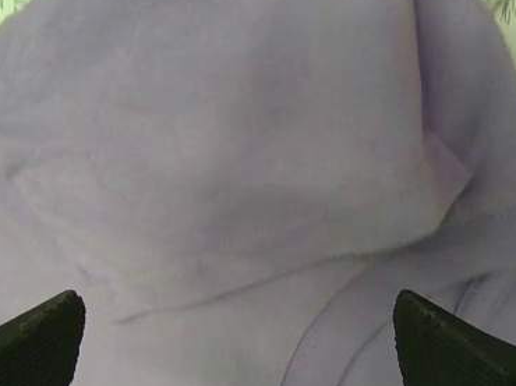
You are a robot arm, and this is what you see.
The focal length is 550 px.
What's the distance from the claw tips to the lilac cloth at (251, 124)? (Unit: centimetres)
7.6
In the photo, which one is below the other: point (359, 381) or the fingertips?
point (359, 381)
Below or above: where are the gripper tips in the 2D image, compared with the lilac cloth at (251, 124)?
below
